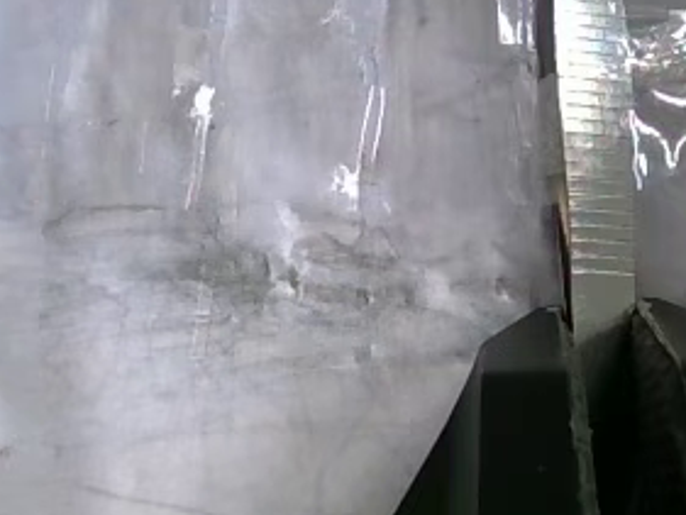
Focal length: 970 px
viewer distance to pixel 155,284: 112 millimeters
pixel 599,159 camera range: 102 millimeters
pixel 10,120 depth from viewpoint: 119 millimeters
camera depth of pixel 401,367: 105 millimeters
